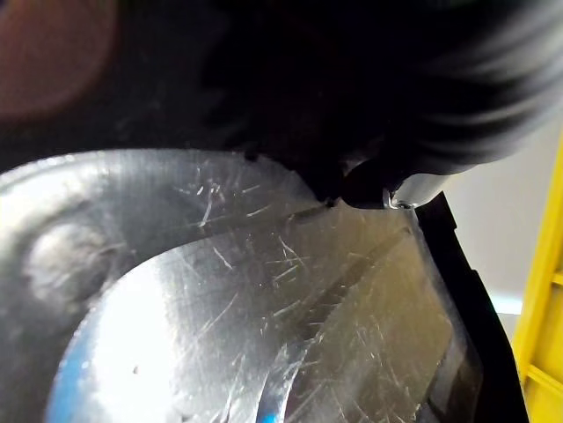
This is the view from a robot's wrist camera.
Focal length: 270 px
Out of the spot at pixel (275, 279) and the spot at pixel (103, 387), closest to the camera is the spot at pixel (103, 387).
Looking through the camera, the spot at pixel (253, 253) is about 90mm away.
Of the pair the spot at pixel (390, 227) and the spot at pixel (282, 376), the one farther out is the spot at pixel (390, 227).
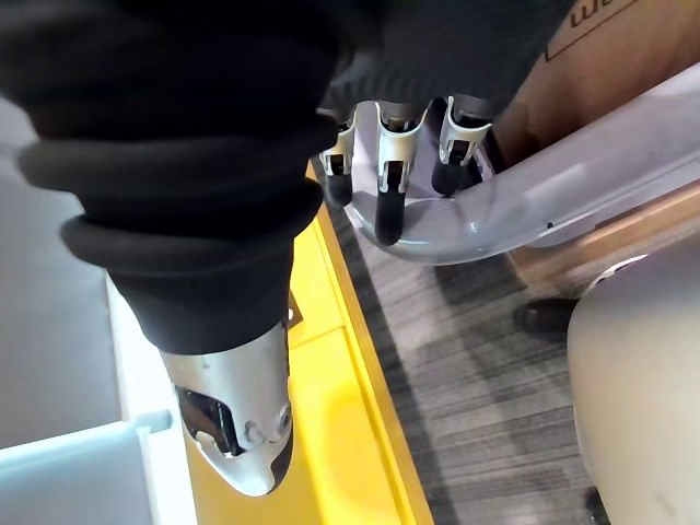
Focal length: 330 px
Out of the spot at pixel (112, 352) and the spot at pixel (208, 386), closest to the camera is the spot at pixel (208, 386).
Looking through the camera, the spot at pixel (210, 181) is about 45mm away.
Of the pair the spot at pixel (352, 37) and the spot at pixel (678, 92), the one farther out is the spot at pixel (678, 92).
